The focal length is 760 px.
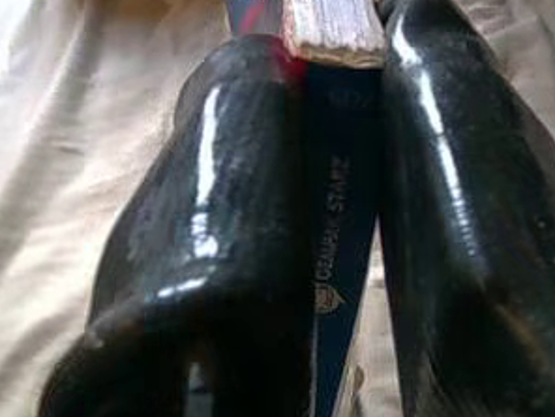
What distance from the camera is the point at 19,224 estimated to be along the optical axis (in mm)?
549

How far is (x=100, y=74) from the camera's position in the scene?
0.637 metres

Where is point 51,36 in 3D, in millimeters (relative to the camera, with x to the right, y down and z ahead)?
(-215, -163, 709)

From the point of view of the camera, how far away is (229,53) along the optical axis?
75mm

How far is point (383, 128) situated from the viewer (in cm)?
7.8

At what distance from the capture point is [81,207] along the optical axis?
0.536 m

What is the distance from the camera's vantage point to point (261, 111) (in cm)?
6.7

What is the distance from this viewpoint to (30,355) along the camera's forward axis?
465 millimetres

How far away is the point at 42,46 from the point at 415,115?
0.696m

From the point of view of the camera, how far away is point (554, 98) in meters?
0.430

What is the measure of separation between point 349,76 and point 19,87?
0.648 meters

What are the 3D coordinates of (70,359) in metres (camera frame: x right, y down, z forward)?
(-0.019, 0.013, 0.071)

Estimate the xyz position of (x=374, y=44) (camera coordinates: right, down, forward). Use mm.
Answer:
(10, -18, 80)

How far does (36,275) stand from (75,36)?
0.893 feet

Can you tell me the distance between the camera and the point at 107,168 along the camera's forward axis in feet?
1.814
